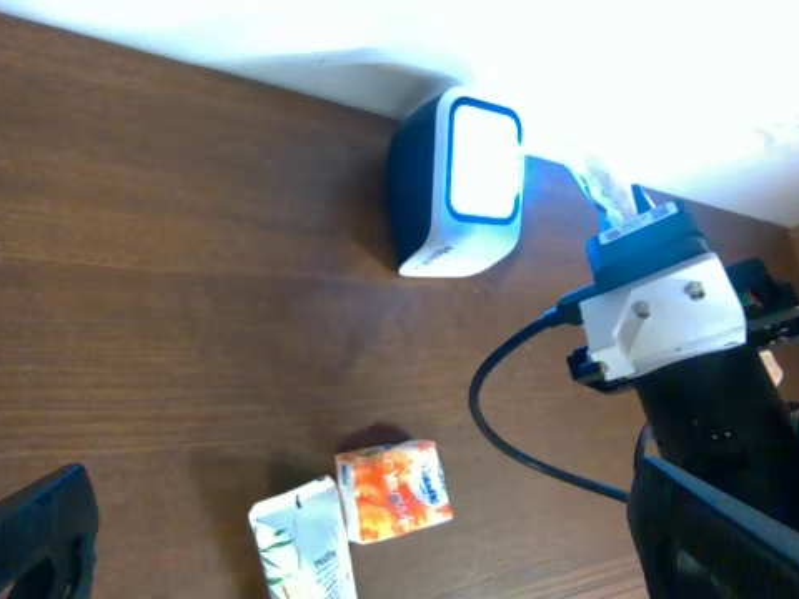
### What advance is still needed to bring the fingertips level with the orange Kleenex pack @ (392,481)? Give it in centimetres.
18.7 centimetres.

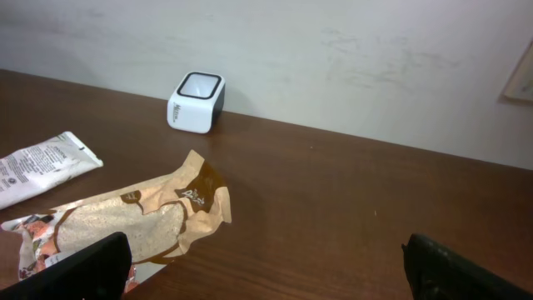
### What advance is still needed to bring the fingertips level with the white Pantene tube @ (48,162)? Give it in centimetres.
23.7 centimetres.

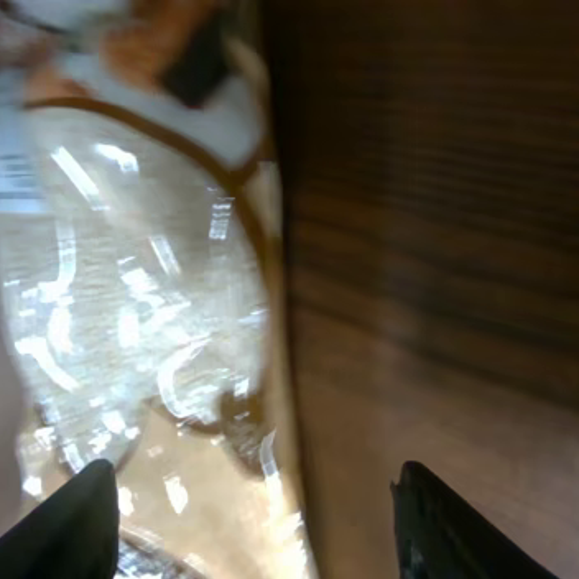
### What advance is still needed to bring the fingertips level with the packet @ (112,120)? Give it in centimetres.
5.5 centimetres.

